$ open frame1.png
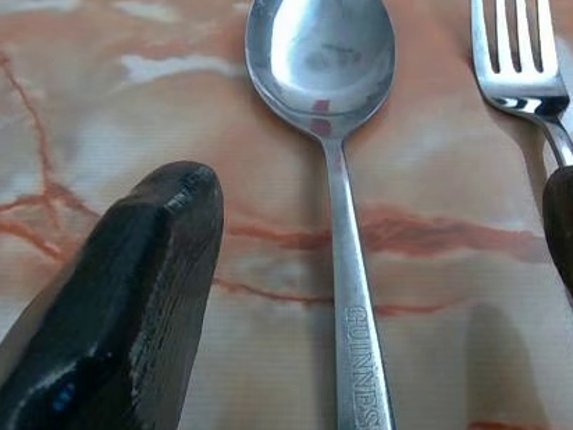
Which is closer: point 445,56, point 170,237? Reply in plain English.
That would be point 170,237.
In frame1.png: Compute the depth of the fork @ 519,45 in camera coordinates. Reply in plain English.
Around 15.2 cm.
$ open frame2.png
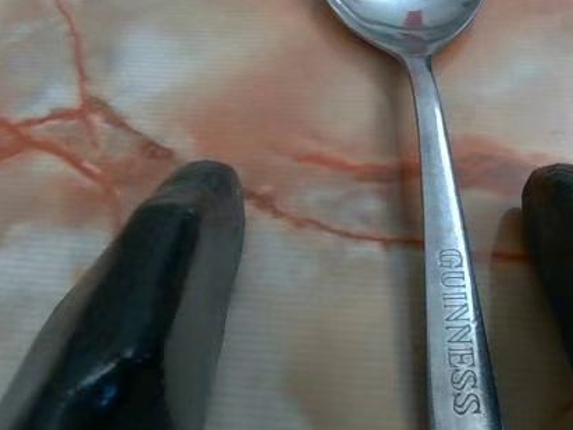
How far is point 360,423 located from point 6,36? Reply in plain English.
It's about 11.8 cm.
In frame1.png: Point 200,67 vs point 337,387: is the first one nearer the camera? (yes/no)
no
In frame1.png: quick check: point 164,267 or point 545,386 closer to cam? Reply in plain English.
Point 164,267 is closer.
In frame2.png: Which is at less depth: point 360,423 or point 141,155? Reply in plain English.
Point 360,423 is in front.
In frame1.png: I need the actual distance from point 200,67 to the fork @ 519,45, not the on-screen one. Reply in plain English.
My estimate is 8.9 cm.
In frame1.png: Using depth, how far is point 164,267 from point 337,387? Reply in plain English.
Looks like 5.0 cm.
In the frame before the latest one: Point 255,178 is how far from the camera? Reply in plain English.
About 13.2 cm from the camera.
